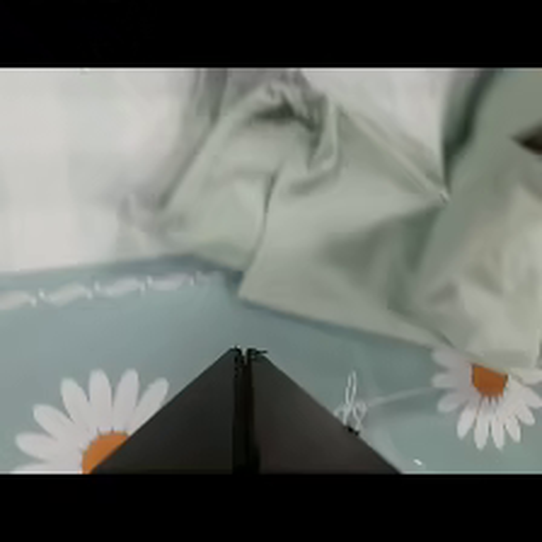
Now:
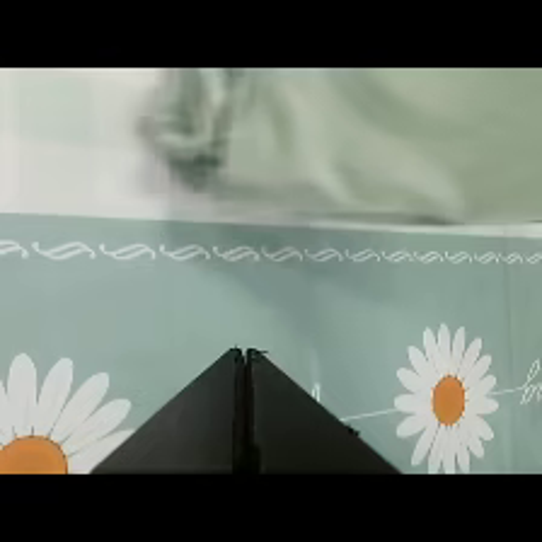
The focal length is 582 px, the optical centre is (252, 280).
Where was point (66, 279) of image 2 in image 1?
[124, 306]
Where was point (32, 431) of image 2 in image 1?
[112, 429]
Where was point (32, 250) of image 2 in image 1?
[95, 287]
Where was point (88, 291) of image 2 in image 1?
[142, 314]
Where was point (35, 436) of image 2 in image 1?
[114, 433]
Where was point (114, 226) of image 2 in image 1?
[157, 258]
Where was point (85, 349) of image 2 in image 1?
[146, 360]
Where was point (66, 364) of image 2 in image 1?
[132, 373]
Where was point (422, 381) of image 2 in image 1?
[459, 358]
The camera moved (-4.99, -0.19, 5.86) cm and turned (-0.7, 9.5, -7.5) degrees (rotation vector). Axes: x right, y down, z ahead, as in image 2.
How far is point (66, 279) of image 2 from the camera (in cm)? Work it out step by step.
Same point in image 1: (124, 306)
Lens distortion: small
With the camera's turn undone = (124, 306) rotated by (0.7, -9.5, 7.5) degrees = (16, 276)
Shift in x = 16 − 66 = -50 px
Pixels from centre = 16 − 252 = -236 px
Depth = (focal length × move right − pixels from centre × move ahead) ÷ shift = (582 × (-4.99) − (-236) × 5.86) ÷ (-50) = (-2904.18 − (-1382.96)) ÷ (-50) = -1521.22 ÷ (-50) = 30.4 cm
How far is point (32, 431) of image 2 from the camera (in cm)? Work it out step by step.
Same point in image 1: (112, 429)
Lens distortion: small
With the camera's turn undone = (112, 429) rotated by (0.7, -9.5, 7.5) degrees = (-14, 403)
Shift in x = -14 − 32 = -46 px
Pixels from centre = -14 − 252 = -266 px
Depth = (focal length × move right − pixels from centre × move ahead) ÷ shift = (582 × (-4.99) − (-266) × 5.86) ÷ (-46) = (-2904.18 − (-1558.76)) ÷ (-46) = -1345.42 ÷ (-46) = 29.2 cm
